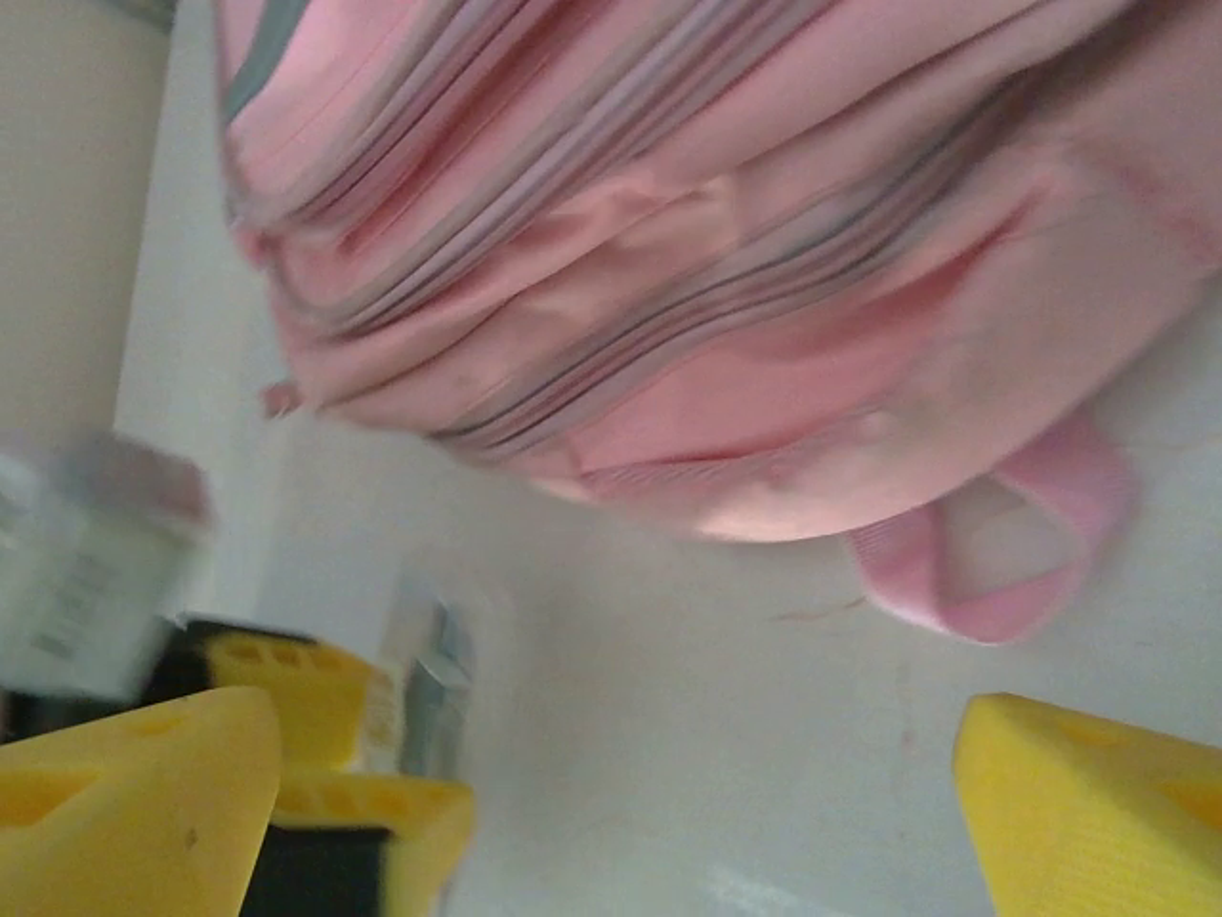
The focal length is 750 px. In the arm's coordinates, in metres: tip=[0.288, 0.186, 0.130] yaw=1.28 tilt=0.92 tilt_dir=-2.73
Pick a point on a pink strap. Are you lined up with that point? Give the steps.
Pink strap: pixel (1072, 472)
Spot straight below the gripper: (926, 667)
Error right in the image ~ 0.036 m
Error up in the image ~ 0.043 m
Image right, in the arm's axes = (cos(yaw), sin(yaw)) = (cos(1.28), sin(1.28)) = (0.287, 0.958)
Image up, in the arm's axes = (-sin(yaw), cos(yaw)) = (-0.958, 0.287)
Move = error right * image right + error up * image up = 0.036 * (0.287, 0.958) + 0.043 * (-0.958, 0.287) = (-0.031, 0.047) m
Goal = tip + move = (0.288, 0.186) + (-0.031, 0.047) = (0.257, 0.233) m
Distance to move = sqrt((-0.031)**2 + 0.047**2) = 0.056 m
Lined up (within 0.02 m)? 0.056 >= 0.02, so no
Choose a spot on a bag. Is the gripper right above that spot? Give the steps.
Bag: pixel (722, 268)
Spot straight below the gripper: (926, 667)
Error right in the image ~ -0.016 m
Error up in the image ~ 0.086 m
Image right, in the arm's axes = (cos(yaw), sin(yaw)) = (cos(1.28), sin(1.28)) = (0.287, 0.958)
Image up, in the arm's axes = (-sin(yaw), cos(yaw)) = (-0.958, 0.287)
Move = error right * image right + error up * image up = -0.016 * (0.287, 0.958) + 0.086 * (-0.958, 0.287) = (-0.087, 0.009) m
Goal = tip + move = (0.288, 0.186) + (-0.087, 0.009) = (0.201, 0.195) m
Distance to move = sqrt((-0.087)**2 + 0.009**2) = 0.087 m
Lined up (within 0.02 m)? 0.087 >= 0.02, so no
